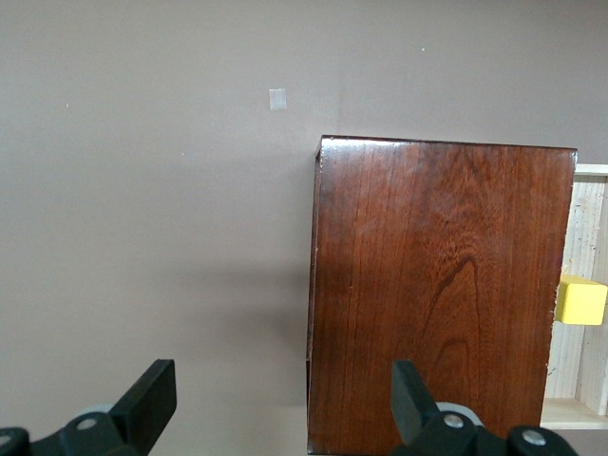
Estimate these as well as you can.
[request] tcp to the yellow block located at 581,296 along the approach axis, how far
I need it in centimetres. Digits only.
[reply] 25.9
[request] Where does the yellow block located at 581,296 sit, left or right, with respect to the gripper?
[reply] right
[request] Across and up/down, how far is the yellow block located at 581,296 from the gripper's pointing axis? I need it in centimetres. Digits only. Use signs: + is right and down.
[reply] [33.0, 3.6]
